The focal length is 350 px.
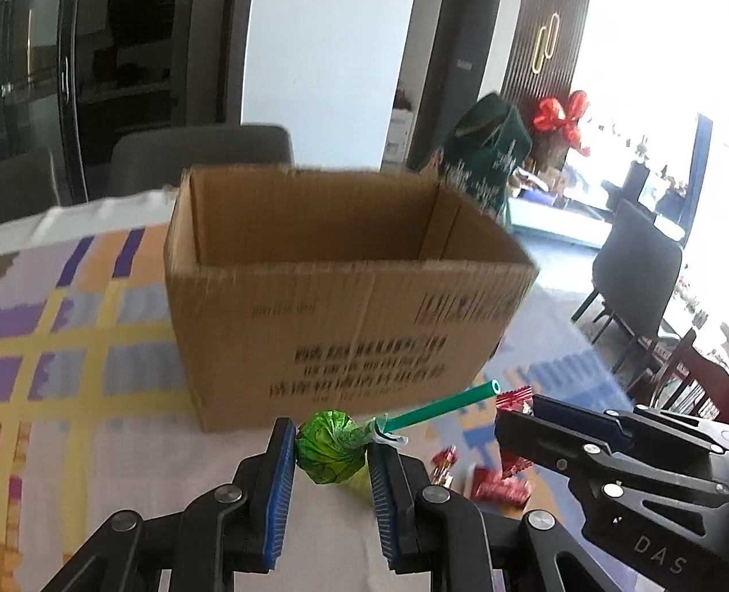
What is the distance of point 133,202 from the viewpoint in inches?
19.59

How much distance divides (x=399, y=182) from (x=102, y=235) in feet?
1.40

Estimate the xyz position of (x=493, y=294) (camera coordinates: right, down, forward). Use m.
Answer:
(0.080, -0.003, 0.209)

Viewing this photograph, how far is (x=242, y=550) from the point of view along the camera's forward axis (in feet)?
0.18

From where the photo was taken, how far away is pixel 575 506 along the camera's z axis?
22.6 cm

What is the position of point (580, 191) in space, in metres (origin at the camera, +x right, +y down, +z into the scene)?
(2.018, -1.031, 2.745)

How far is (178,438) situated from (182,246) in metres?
0.14

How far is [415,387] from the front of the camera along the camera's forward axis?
0.853 ft

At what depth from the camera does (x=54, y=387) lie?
0.21 metres

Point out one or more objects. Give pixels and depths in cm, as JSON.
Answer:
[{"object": "green lollipop", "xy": [333, 447], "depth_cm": 10.0}, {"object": "cardboard box", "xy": [335, 294], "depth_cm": 17.1}]

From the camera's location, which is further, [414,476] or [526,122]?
[526,122]

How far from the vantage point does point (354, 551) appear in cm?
18.0

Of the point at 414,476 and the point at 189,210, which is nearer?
the point at 414,476

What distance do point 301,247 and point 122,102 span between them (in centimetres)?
316.1

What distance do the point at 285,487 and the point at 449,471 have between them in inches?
7.63

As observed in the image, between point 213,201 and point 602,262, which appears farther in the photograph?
point 602,262

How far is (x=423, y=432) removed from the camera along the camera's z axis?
0.27 m

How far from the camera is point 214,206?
10.05 inches
